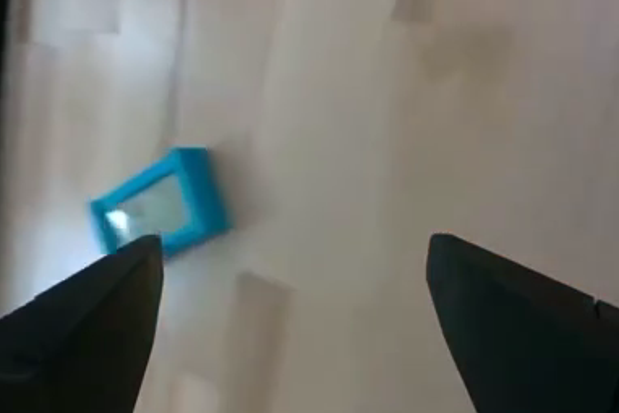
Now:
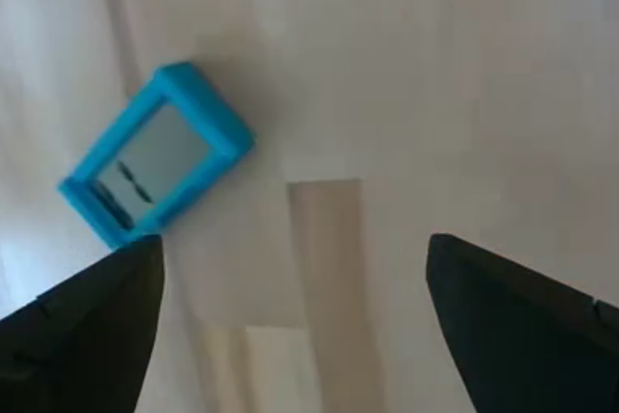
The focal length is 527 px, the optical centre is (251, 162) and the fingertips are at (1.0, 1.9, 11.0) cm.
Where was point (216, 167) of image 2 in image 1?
[187, 237]
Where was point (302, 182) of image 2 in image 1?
[253, 274]
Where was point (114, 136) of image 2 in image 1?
[131, 184]
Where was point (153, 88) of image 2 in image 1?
[169, 159]
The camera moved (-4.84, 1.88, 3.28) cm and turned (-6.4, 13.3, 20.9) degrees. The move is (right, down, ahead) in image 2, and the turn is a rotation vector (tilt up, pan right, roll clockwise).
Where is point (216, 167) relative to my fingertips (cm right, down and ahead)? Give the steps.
Match in image 1: (187, 237)
Lens distortion: small
With the camera's turn undone = (187, 237) rotated by (6.4, -13.3, -20.9) degrees = (83, 222)
Disparity in x = 83 - 216 = -133 px
Pixels from centre = 83 - 251 = -168 px
Depth = (focal length * move right - pixels from centre * move ahead) / disparity = (527 * (-4.84) - (-168) * 3.28) / (-133) = (-2550.68 - (-551.04)) / (-133) = -1999.64 / (-133) = 15.0 cm
Right of the camera = (x - centre x) * depth / focal length = (216 - 251) * 15.0 / 527 = -1.0 cm
Down from the camera = (y - centre y) * depth / focal length = (167 - 162) * 15.0 / 527 = 0.1 cm
Offset = (right, down, depth) - fingertips = (-1.0, 0.1, 15.0) - (1.0, 1.9, 11.0) = (-2.0, -1.8, 4.0) cm
If I closed now, would that point be between the fingertips? no
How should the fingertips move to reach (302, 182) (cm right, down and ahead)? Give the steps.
Match in image 1: (253, 274)
Lens distortion: small
With the camera's turn undone = (253, 274) rotated by (6.4, -13.3, -20.9) degrees = (162, 230)
Disparity in x = 162 - 302 = -140 px
Pixels from centre = 162 - 251 = -89 px
Depth = (focal length * move right - pixels from centre * move ahead) / disparity = (527 * (-4.84) - (-89) * 3.28) / (-140) = (-2550.68 - (-291.92)) / (-140) = -2258.76 / (-140) = 16.1 cm
Right of the camera = (x - centre x) * depth / focal length = (302 - 251) * 16.1 / 527 = 1.6 cm
Down from the camera = (y - centre y) * depth / focal length = (182 - 162) * 16.1 / 527 = 0.6 cm
Offset = (right, down, depth) - fingertips = (1.6, 0.6, 16.1) - (1.0, 1.9, 11.0) = (0.6, -1.3, 5.1) cm
If I closed now, would that point be between the fingertips? no
